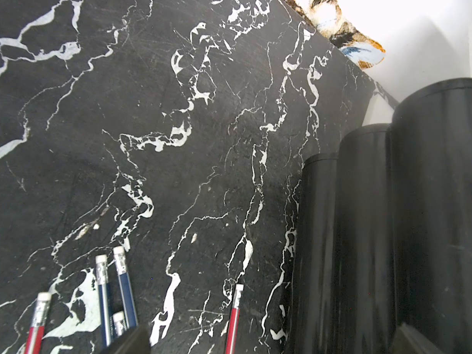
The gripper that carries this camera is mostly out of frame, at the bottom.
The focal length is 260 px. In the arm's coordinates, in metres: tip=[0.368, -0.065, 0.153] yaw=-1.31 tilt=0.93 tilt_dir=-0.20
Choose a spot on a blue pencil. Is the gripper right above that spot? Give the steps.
Blue pencil: at (120, 256)
Where the gripper would land: (184, 313)
Offset right in the picture: about -0.052 m
Offset up in the picture: about 0.039 m
Picture right, in the arm's axes = (cos(yaw), sin(yaw)) = (cos(-1.31), sin(-1.31)) = (0.258, -0.966)
Picture up, in the arm's axes = (-sin(yaw), cos(yaw)) = (0.966, 0.258)
Move = offset right * picture right + offset up * picture up = -0.052 * (0.258, -0.966) + 0.039 * (0.966, 0.258) = (0.024, 0.060) m
Target = tip + move = (0.368, -0.065) + (0.024, 0.060) = (0.392, -0.005) m
Length of the move = sqrt(0.024^2 + 0.060^2) = 0.065 m
Lined up (within 0.02 m)? 0.065 >= 0.02, so no
